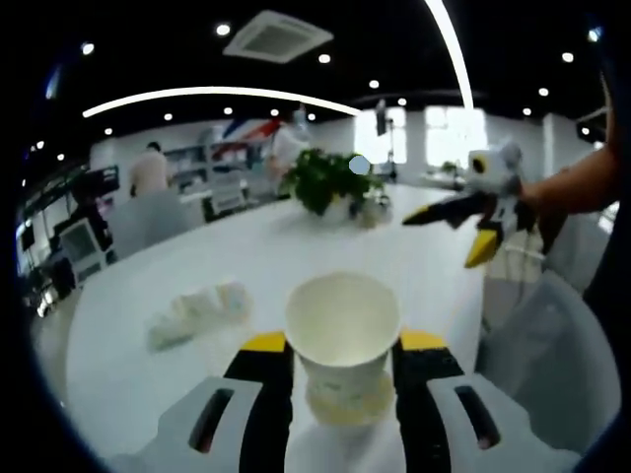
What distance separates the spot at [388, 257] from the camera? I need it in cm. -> Roughly 54.1 cm.
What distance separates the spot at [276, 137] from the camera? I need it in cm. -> Roughly 138.9 cm.
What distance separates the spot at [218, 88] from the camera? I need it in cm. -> Roughly 236.6 cm.
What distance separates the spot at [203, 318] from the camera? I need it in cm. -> Roughly 28.7 cm.
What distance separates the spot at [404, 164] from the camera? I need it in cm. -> Roughly 523.7 cm.
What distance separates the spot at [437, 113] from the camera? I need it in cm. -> Roughly 420.6 cm.
